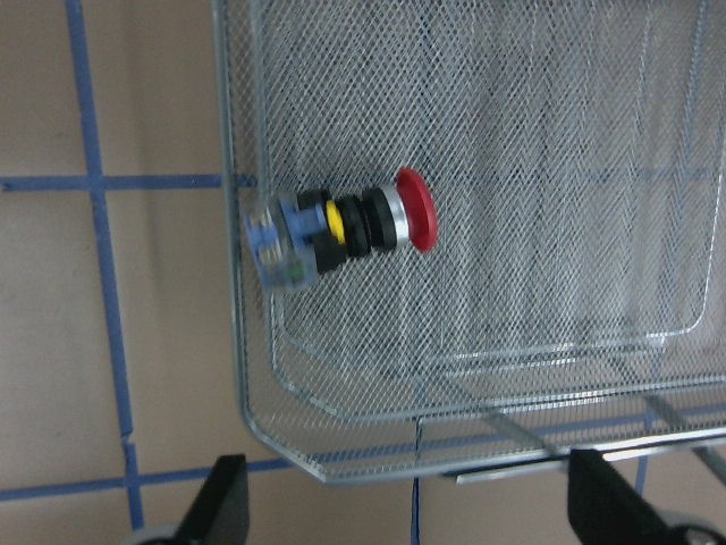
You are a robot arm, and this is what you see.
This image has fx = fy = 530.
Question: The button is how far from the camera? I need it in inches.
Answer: 13.3 in

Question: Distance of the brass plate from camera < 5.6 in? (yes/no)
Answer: no brass plate in view

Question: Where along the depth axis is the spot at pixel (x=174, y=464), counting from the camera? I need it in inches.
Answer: 16.8 in

